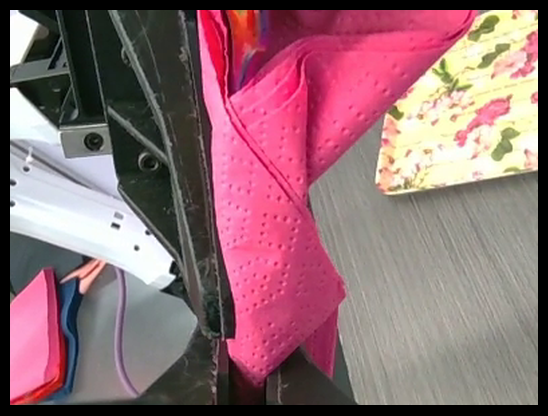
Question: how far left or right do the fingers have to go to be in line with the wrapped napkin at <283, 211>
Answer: 0.6 cm right.

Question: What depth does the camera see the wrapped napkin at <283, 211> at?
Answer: About 8.9 cm.

